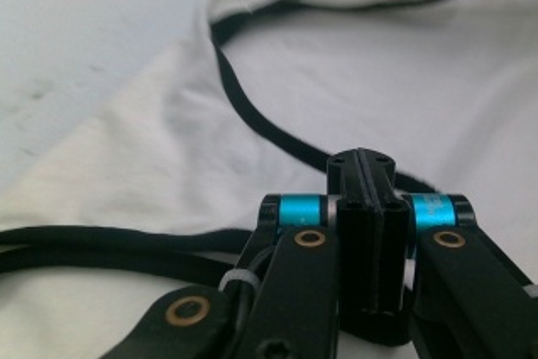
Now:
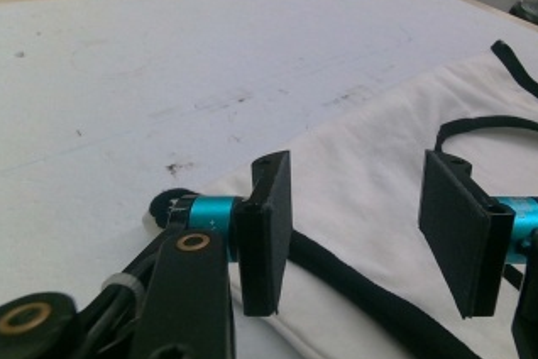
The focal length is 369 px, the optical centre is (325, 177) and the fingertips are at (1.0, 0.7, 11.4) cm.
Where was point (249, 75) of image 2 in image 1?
[50, 58]
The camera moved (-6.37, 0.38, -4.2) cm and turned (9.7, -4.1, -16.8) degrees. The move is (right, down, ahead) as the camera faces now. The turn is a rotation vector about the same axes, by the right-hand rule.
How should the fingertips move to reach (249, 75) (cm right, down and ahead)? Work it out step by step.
Same point in image 1: (50, 58)
Lens distortion: small
Without the rotation = (50, 58) rotated by (-9.7, 4.1, 16.8) degrees = (134, 64)
Parallax in x = 134 − 249 = -115 px
Pixels from centre = 134 − 325 = -191 px
Depth = (focal length × move right − pixels from centre × move ahead) ÷ parallax = (369 × (-6.37) − (-191) × (-4.2)) ÷ (-115) = (-2350.53 − 802.2) ÷ (-115) = -3152.73 ÷ (-115) = 27.4 cm
Right of the camera = (x − centre x) × depth ÷ focal length = (249 − 325) × 27.4 ÷ 369 = -5.6 cm
Down from the camera = (y − centre y) × depth ÷ focal length = (75 − 177) × 27.4 ÷ 369 = -7.6 cm
From the fingertips = (right, down, depth) − fingertips = (-5.6, -7.6, 27.4) − (1.0, 0.7, 11.4) = (-6.6, -8.3, 16.0) cm
Would the fingertips close on that exact spot? no
